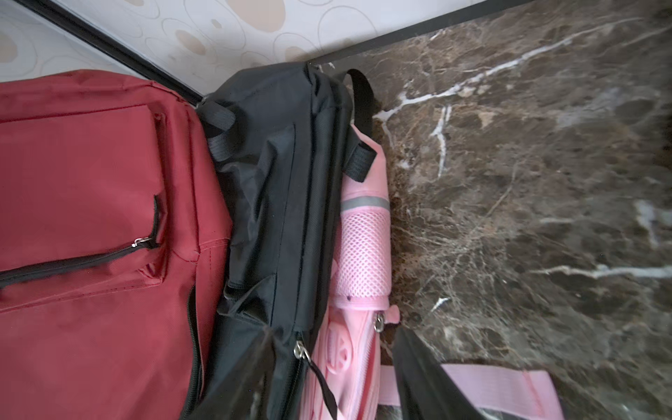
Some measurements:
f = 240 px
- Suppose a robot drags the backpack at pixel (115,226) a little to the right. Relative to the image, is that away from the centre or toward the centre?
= toward the centre
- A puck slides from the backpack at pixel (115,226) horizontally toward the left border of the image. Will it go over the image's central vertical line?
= no
